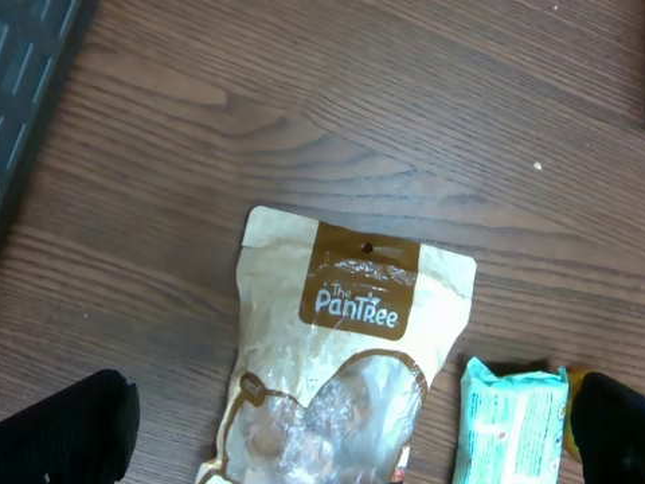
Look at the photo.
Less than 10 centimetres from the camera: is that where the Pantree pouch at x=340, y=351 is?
no
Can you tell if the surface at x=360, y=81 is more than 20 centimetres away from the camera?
yes
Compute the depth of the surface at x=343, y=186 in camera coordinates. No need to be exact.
29 centimetres
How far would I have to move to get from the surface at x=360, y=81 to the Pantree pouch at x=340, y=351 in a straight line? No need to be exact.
18 centimetres
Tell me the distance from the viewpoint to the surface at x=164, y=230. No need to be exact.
29 centimetres
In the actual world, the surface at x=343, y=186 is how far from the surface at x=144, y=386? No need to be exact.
19 centimetres
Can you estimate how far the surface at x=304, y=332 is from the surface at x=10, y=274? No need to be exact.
19 centimetres
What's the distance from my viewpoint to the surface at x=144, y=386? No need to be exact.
29 centimetres
